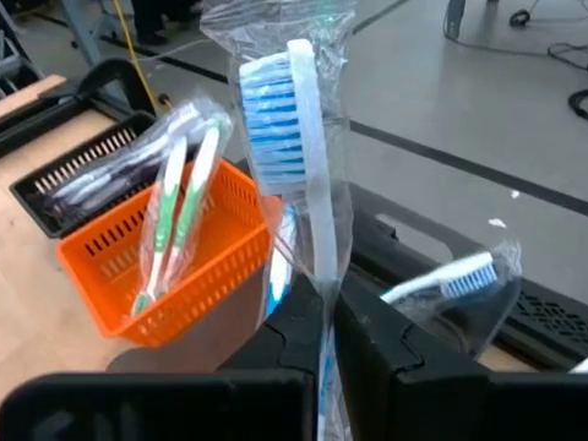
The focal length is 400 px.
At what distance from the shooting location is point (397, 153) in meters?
1.732

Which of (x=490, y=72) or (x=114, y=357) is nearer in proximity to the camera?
(x=114, y=357)

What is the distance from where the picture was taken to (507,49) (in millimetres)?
2216

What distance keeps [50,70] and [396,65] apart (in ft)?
7.657

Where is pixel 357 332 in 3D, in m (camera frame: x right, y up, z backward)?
(0.012, -0.021, -0.075)

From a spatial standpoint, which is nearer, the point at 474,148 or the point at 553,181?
the point at 553,181

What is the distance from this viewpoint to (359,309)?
82 millimetres

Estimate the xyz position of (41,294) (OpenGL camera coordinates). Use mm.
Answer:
(-226, -66, -344)

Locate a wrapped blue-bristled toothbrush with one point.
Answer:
(300, 159)

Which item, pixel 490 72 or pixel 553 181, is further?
pixel 490 72

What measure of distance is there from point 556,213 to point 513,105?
2.304 feet

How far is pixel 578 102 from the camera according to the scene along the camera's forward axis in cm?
180.0

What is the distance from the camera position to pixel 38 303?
1.105 feet

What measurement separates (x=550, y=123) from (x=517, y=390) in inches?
81.28

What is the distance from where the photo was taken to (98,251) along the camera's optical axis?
0.322 m

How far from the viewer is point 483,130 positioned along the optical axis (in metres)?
1.765

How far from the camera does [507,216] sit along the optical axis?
4.647ft
